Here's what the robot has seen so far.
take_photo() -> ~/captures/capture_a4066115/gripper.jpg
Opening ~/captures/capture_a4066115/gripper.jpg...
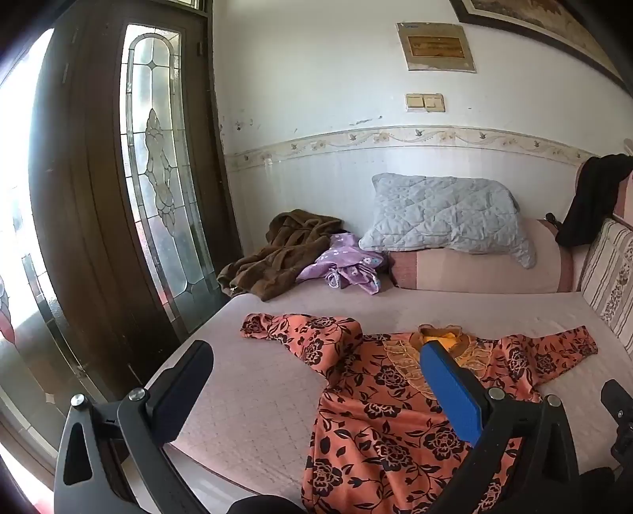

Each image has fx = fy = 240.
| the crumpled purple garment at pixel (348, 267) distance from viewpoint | 789 mm |
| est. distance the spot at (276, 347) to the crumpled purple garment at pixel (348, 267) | 354 mm |
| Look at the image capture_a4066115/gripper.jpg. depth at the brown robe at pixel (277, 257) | 897 mm |
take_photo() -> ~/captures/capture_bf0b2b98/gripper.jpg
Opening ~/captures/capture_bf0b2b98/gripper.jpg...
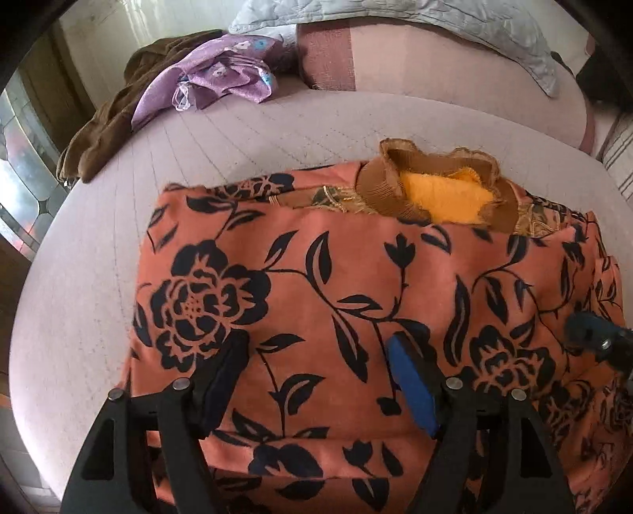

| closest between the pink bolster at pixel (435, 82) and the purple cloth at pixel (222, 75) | the purple cloth |
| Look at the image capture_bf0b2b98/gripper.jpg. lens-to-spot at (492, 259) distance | 122 mm |
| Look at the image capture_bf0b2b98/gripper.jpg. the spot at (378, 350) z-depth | 112 mm |
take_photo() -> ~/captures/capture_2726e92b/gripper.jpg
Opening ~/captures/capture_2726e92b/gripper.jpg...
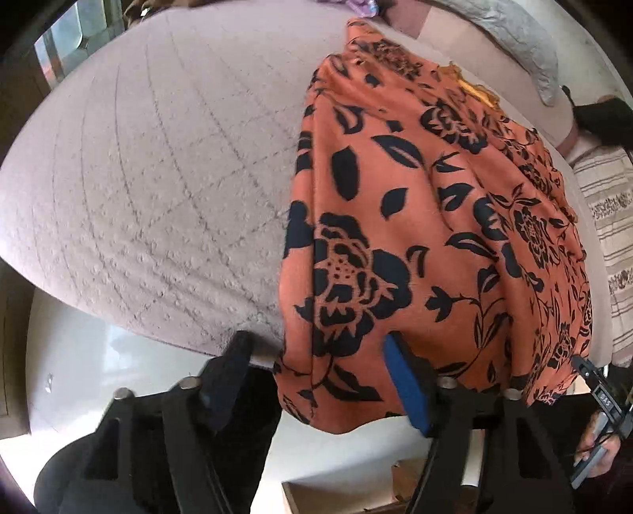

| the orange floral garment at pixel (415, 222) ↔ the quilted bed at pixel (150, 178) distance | 162 mm |
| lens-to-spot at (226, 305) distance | 115 mm |
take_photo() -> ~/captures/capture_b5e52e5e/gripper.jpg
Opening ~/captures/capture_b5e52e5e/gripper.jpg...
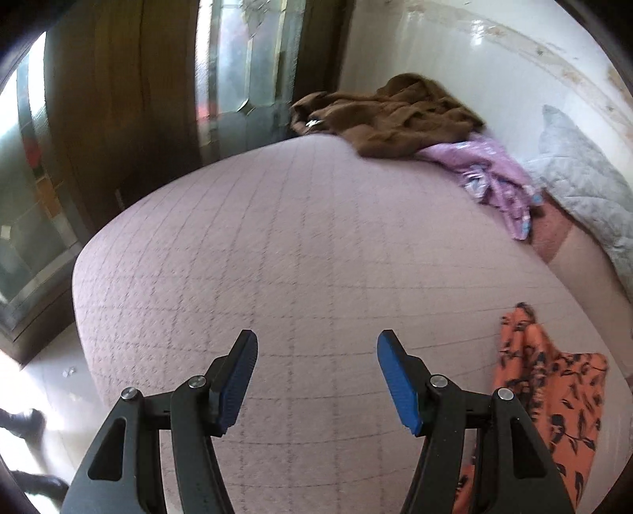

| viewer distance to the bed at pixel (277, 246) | 241 mm |
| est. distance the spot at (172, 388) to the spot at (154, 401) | 95 mm |
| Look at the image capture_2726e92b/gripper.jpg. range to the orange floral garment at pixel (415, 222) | 118 mm |
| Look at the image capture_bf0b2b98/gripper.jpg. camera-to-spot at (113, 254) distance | 185 mm |
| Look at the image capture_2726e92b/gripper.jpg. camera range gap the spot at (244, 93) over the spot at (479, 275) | 38 mm |
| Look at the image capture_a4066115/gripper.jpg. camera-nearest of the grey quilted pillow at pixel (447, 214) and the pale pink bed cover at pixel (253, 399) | the pale pink bed cover |
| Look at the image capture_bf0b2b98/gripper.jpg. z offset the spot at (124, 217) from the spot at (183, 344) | 97 mm |
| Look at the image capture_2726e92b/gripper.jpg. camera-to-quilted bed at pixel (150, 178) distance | 121 mm |
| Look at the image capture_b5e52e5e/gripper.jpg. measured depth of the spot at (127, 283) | 181 mm |
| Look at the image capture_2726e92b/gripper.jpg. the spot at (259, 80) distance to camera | 164 mm |
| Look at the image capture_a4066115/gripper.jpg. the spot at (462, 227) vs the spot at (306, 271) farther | the spot at (306, 271) |
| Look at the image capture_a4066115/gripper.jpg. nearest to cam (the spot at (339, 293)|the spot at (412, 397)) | the spot at (412, 397) |
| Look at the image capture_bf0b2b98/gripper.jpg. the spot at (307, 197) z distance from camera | 175 mm |
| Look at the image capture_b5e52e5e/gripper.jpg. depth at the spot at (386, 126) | 426 mm |
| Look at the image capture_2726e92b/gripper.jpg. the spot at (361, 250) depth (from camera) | 112 mm |
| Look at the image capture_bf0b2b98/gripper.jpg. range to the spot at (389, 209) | 164 mm |
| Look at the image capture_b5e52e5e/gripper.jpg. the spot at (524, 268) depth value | 320 mm |
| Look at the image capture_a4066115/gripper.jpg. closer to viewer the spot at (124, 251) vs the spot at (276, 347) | the spot at (276, 347) |
